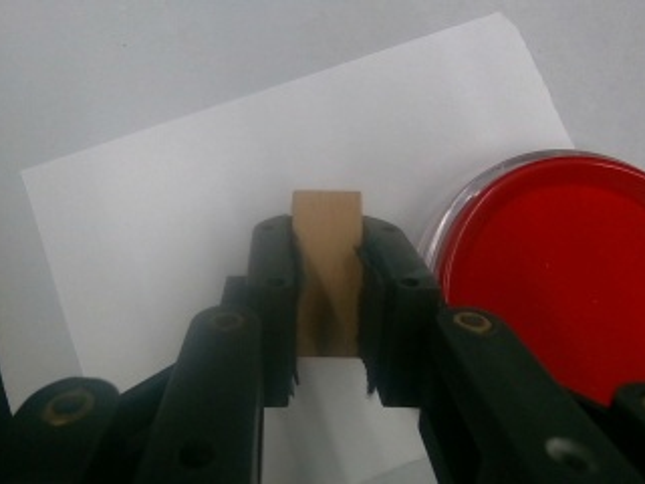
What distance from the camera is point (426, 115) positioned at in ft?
0.41

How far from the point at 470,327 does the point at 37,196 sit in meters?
0.11

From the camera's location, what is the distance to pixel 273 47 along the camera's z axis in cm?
12.4

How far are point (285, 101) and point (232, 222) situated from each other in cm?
3.7

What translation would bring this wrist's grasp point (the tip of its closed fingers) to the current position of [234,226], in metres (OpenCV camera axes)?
(-0.023, -0.010, 0.000)

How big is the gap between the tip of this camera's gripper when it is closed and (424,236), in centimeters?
2.8

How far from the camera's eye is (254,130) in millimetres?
119

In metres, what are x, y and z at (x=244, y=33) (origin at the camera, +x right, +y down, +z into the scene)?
(-0.022, -0.060, 0.124)

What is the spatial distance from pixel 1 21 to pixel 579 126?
0.17 meters

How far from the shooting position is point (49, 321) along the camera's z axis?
0.338 feet

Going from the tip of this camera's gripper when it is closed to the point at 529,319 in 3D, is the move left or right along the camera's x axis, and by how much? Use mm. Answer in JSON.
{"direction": "right", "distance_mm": 50}

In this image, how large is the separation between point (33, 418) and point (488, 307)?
9.4cm

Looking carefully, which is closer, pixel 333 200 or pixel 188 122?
pixel 333 200

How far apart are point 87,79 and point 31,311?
0.209 feet

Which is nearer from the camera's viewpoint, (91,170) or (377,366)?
(377,366)

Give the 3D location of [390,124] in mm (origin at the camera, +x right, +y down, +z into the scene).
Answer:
(19, -33, 124)

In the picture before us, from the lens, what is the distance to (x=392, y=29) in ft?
0.43

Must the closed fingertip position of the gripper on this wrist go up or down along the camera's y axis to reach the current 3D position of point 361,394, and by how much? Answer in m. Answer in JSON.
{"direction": "down", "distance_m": 0.031}

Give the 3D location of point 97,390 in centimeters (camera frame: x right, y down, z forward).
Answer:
(-3.2, 2.1, 5.9)

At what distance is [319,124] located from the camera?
0.398 ft

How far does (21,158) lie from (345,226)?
0.09m

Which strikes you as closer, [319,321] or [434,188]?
[319,321]

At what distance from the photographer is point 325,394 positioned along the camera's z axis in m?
0.11

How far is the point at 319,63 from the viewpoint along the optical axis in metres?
0.12

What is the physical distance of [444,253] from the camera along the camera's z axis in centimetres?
10.5
